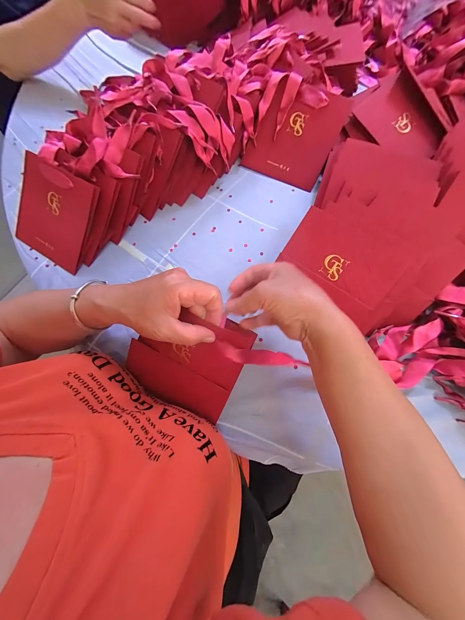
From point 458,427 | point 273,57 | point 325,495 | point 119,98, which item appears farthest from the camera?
point 325,495

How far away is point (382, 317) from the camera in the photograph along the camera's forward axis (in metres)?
0.30

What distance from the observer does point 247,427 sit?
0.29 meters

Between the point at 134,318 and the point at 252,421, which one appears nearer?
the point at 134,318

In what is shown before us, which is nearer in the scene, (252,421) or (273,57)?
(252,421)

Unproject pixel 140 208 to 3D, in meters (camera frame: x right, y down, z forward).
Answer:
(-0.155, -0.172, 0.393)

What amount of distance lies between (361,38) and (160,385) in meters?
0.83

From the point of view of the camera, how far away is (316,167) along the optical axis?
0.40 meters

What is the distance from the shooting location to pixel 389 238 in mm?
298

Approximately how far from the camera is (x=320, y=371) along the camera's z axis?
8.25 inches

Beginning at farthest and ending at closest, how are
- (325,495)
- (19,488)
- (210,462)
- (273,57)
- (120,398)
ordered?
(325,495), (273,57), (120,398), (210,462), (19,488)

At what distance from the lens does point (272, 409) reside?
0.30m

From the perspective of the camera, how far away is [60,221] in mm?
363

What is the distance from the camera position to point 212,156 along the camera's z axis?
381 millimetres

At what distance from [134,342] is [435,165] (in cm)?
48.5

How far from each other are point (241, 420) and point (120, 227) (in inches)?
13.77

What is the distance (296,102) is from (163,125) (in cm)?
22.4

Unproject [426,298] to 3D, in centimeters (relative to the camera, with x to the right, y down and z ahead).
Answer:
(24.7, -1.5, 29.6)

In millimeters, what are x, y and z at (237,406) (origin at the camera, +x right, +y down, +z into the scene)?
(6, 125, 300)

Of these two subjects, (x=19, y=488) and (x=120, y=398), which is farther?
(x=120, y=398)

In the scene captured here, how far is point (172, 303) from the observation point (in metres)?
0.22

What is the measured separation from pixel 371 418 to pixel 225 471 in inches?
5.95
